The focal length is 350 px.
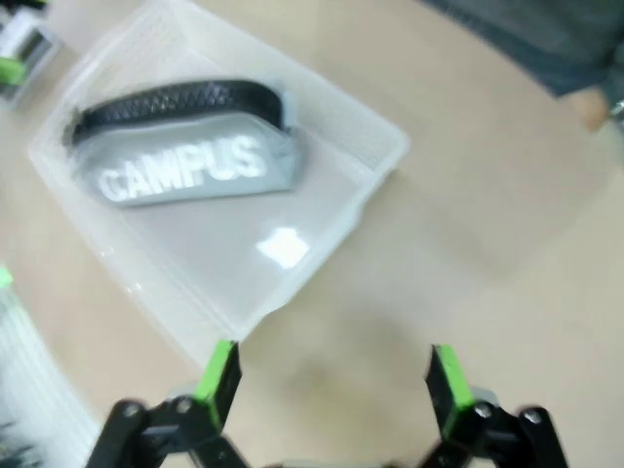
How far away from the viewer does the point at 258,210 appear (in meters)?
0.312

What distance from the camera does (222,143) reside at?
276 mm

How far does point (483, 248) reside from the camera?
0.941ft

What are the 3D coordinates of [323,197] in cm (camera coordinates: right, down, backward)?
(1.0, -3.7, -30.8)

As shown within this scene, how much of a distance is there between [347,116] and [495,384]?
26.0cm

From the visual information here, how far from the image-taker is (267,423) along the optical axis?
0.283 meters

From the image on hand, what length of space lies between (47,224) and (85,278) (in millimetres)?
97

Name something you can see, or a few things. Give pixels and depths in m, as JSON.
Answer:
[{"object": "basket", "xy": [379, 146], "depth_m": 0.259}]

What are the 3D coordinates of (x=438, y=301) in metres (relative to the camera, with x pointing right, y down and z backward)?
(0.108, 0.053, -0.284)

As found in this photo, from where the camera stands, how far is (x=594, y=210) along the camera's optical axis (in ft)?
0.919

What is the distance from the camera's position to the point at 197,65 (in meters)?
0.343

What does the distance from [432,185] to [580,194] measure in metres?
0.168

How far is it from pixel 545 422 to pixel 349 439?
233mm

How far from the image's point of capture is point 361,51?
331 millimetres

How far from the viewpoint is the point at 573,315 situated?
265 mm

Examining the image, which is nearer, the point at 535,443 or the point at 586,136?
the point at 535,443

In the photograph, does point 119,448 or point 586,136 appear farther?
point 586,136
